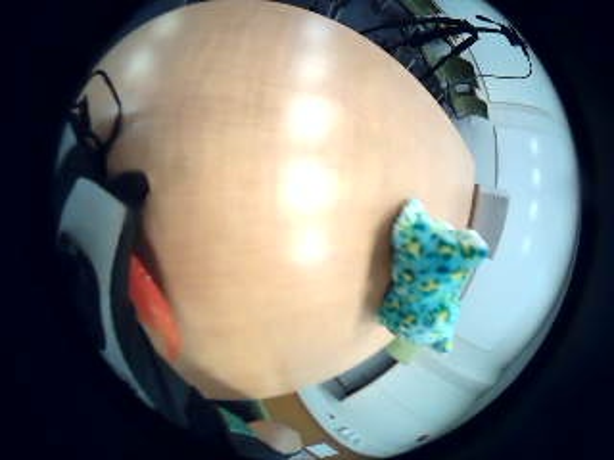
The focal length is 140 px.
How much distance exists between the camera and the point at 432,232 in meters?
0.082

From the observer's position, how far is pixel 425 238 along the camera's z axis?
84 millimetres
